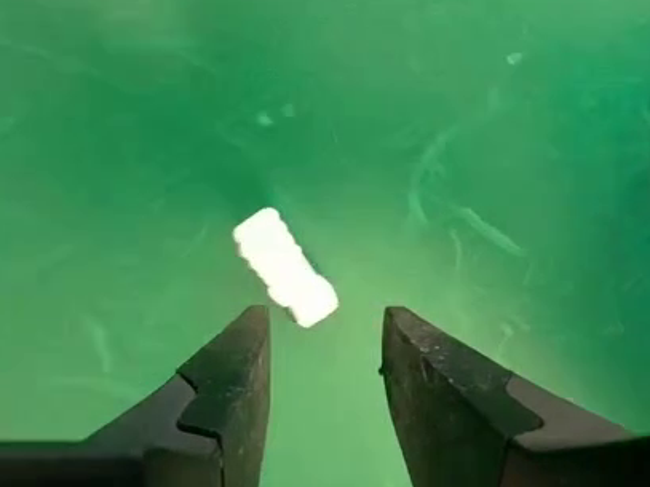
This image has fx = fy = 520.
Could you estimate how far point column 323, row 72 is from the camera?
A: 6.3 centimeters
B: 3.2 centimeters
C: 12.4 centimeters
C
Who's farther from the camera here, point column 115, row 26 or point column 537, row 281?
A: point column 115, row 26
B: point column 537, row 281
B
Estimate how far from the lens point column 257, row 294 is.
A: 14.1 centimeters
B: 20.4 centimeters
A
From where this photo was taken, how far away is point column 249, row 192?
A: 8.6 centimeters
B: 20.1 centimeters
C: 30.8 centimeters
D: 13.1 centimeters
D
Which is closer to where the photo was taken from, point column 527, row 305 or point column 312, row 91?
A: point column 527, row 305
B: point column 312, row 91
B
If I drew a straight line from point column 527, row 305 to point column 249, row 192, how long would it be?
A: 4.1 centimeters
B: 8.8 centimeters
B
